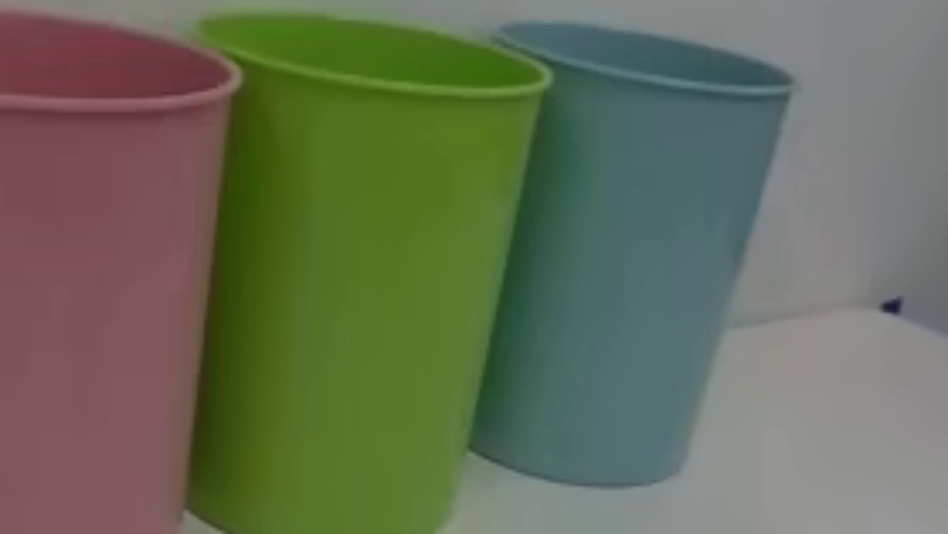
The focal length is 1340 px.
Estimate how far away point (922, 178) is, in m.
1.027
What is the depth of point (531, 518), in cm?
66.9
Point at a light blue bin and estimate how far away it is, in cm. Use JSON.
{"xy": [643, 192], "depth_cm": 62.8}
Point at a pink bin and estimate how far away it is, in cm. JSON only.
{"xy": [5, 280], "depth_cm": 44.0}
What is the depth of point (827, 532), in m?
0.690
